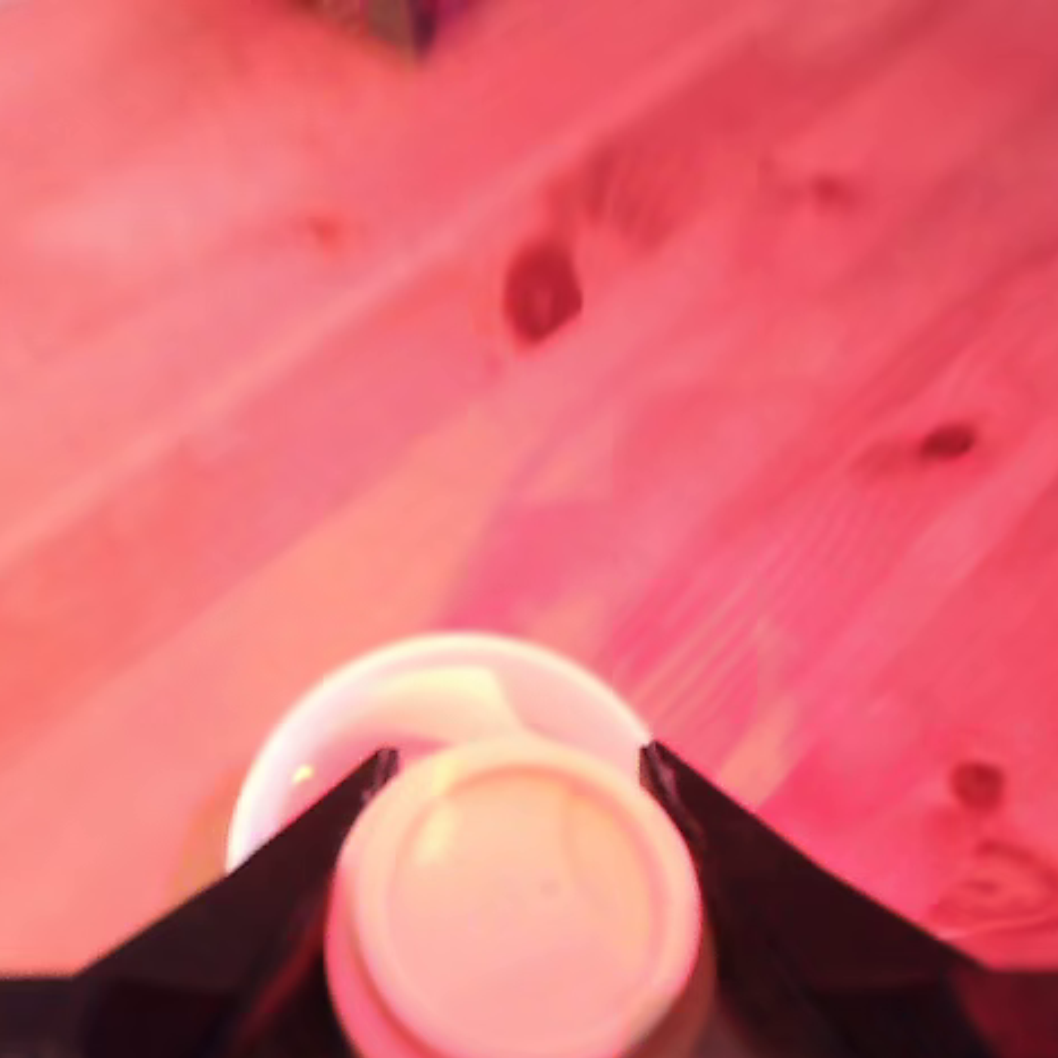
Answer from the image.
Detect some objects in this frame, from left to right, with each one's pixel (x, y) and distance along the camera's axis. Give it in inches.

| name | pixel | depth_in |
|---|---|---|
| dark object | [541, 292] | 12.9 |
| white bowl | [550, 695] | 7.8 |
| dark object | [943, 441] | 12.4 |
| dark object | [977, 787] | 10.7 |

